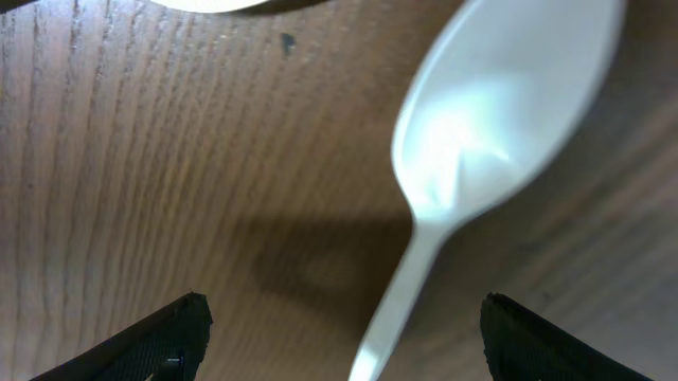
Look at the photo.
Straight-line distance, gripper fingertips to the white spoon at (510, 77), in mm?

The Euclidean distance from the gripper fingertips to the white spoon at (510, 77) is 72 mm.

